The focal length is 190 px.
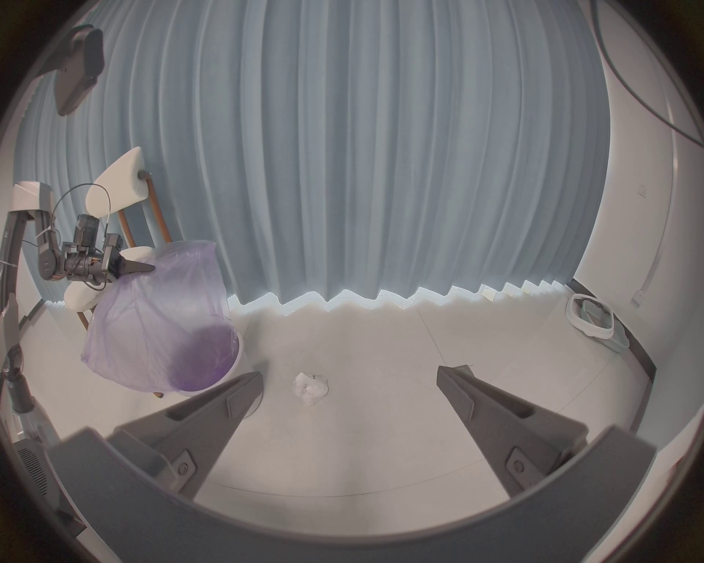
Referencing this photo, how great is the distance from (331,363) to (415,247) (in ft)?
1.835

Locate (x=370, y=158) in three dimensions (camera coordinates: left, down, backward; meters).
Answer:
(-0.064, -0.418, -0.571)

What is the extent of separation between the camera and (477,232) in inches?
28.12

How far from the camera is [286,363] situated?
0.616 m

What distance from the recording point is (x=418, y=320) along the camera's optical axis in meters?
0.761

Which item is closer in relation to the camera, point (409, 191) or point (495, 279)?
point (409, 191)

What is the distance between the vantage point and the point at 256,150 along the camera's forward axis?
1.627ft

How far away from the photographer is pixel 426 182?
618 mm

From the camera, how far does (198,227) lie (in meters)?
0.636

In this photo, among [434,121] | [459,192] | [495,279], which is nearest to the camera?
[434,121]

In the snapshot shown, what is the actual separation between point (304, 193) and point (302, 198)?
0.022 meters

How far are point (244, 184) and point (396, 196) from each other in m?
0.573

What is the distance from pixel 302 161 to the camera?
0.601 m

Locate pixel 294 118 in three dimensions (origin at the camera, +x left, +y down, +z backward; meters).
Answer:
(0.193, -0.564, -0.513)

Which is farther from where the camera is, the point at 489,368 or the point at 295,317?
the point at 295,317

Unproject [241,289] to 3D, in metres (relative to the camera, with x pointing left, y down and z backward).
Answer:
(0.500, 0.034, -0.793)

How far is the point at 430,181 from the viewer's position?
2.005ft

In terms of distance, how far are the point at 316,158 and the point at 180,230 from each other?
0.617 m

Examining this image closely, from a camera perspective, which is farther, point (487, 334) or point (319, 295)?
point (319, 295)

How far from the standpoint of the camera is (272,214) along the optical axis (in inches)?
24.70

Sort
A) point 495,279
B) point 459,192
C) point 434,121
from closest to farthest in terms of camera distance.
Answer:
1. point 434,121
2. point 459,192
3. point 495,279

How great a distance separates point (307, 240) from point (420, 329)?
586mm

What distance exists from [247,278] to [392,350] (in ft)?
2.267
